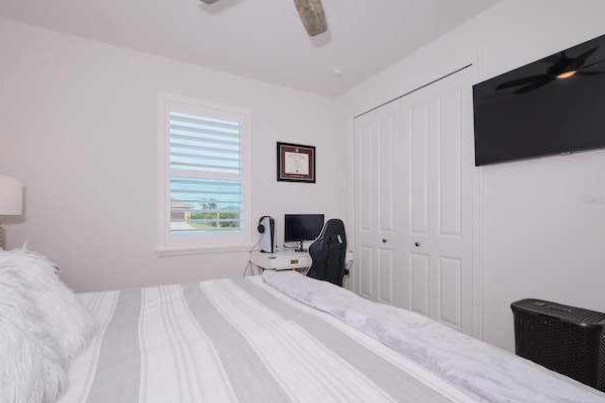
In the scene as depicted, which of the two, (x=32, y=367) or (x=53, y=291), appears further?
(x=53, y=291)

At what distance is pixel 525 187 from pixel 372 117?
1633 mm

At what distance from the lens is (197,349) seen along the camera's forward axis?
90 cm

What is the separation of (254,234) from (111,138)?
1.59 m

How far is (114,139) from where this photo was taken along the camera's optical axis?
8.05 feet

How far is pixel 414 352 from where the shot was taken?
863 mm

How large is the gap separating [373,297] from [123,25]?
3.39 meters

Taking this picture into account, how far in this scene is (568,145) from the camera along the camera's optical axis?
1633 millimetres

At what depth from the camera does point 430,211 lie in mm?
2481

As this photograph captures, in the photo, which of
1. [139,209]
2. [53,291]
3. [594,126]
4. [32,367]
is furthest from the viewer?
[139,209]

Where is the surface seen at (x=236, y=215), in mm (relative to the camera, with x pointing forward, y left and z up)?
(2998, 707, -149)

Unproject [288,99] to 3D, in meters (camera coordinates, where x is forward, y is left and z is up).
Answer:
(3.33, 0.17, 1.21)

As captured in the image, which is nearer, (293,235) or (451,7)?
(451,7)

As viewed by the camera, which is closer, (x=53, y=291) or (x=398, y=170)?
(x=53, y=291)

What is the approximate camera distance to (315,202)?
11.5 feet

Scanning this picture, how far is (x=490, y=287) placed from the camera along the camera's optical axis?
6.72 ft

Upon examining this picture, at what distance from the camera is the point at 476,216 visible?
2.13 m

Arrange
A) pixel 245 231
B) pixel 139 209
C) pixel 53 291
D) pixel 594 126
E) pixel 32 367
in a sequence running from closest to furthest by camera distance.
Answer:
pixel 32 367 → pixel 53 291 → pixel 594 126 → pixel 139 209 → pixel 245 231

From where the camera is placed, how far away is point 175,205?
2686 millimetres

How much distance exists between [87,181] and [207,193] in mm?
980

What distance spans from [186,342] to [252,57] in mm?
2521

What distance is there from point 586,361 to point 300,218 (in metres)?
2.38

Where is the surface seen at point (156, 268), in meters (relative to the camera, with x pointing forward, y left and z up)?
(2.59, 1.34, -0.62)
